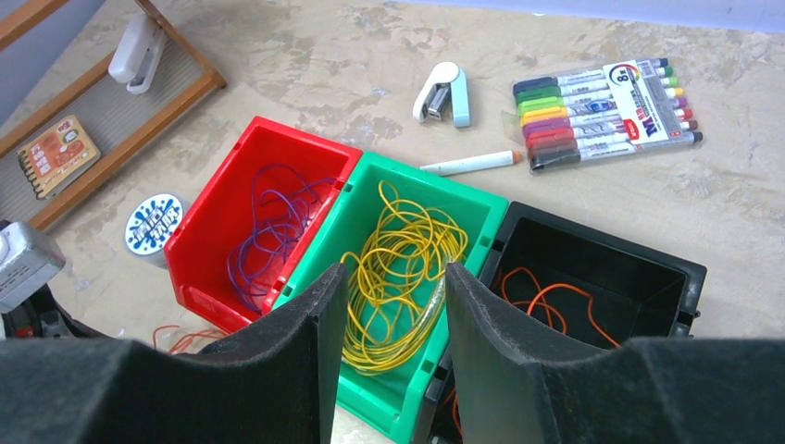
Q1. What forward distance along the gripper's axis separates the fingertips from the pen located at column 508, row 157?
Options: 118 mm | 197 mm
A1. 197 mm

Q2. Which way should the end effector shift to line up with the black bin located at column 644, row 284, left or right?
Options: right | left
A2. right

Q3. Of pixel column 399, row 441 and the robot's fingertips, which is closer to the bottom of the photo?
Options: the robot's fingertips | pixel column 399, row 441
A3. pixel column 399, row 441

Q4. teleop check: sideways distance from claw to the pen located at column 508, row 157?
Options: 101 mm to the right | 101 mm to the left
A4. 101 mm to the right

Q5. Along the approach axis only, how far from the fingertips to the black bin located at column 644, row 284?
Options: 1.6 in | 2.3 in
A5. 2.3 in

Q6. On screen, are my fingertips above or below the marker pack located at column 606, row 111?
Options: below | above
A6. below

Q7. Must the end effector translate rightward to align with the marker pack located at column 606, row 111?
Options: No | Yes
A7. Yes

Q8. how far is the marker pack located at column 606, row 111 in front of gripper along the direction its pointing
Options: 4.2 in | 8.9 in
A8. 8.9 in

